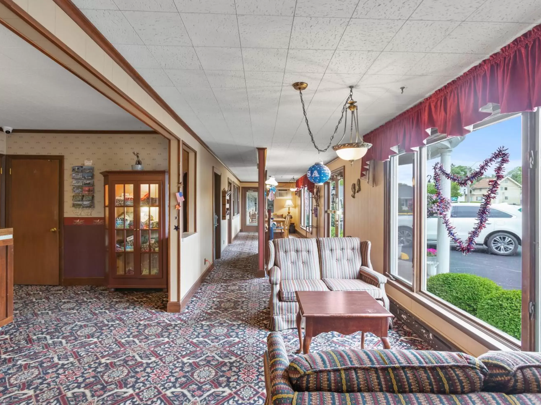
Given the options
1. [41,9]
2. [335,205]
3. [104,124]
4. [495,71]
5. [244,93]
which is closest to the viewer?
[41,9]

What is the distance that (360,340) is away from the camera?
2864mm

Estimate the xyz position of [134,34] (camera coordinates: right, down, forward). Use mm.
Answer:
(-874, -1077, 1835)

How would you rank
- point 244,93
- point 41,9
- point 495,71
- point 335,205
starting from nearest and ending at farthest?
point 41,9
point 495,71
point 244,93
point 335,205

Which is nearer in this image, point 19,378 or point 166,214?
point 19,378

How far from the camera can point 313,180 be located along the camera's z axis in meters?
4.08

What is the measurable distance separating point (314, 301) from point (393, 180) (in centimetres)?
232

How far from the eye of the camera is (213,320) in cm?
338

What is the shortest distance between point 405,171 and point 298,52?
2372 millimetres

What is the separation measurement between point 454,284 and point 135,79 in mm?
3485

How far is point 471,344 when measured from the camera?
7.53 feet

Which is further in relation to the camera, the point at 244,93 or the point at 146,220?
the point at 146,220

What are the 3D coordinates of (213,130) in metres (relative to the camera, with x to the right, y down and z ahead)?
(-0.84, -1.07, 4.24)

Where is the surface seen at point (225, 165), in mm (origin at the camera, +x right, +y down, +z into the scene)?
(-1285, -1052, 8184)

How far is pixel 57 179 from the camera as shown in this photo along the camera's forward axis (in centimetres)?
454

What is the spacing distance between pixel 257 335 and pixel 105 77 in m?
2.68

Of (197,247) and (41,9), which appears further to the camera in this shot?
(197,247)

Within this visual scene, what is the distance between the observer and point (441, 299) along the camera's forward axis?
2.91 metres

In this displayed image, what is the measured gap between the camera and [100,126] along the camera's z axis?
429 centimetres

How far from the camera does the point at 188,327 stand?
317cm

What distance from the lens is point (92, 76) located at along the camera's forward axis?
1973mm

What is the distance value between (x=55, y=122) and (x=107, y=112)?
113 centimetres

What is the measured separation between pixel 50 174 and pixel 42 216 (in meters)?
0.67
